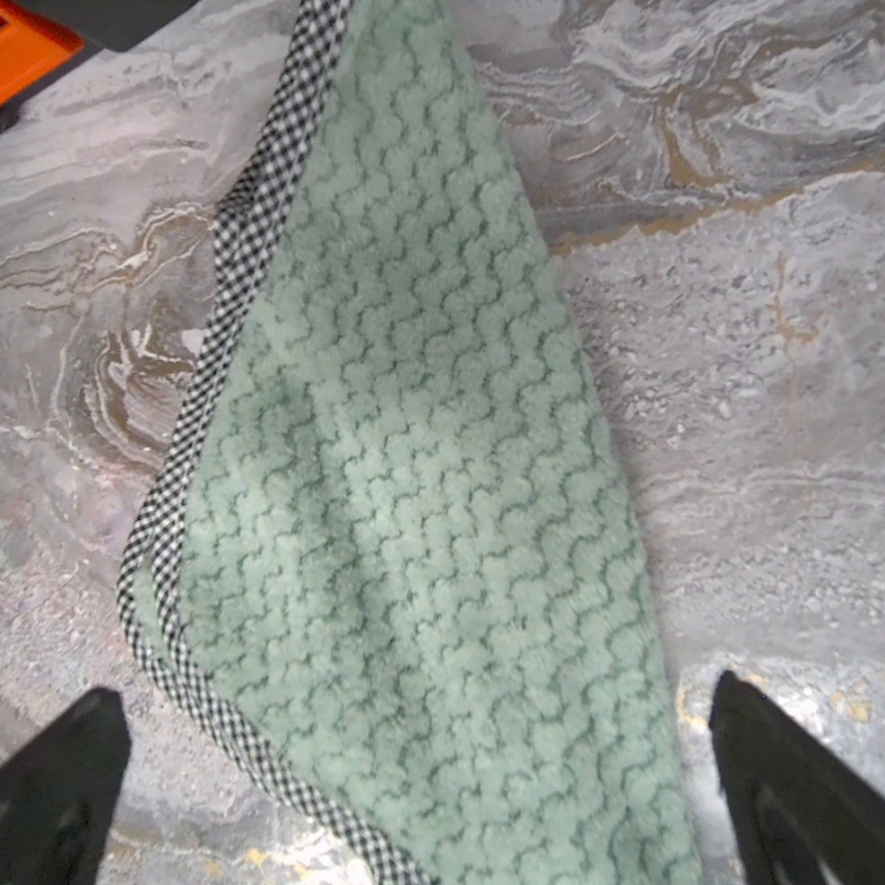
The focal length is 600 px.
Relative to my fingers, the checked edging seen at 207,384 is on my left.
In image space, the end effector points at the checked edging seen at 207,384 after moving up.
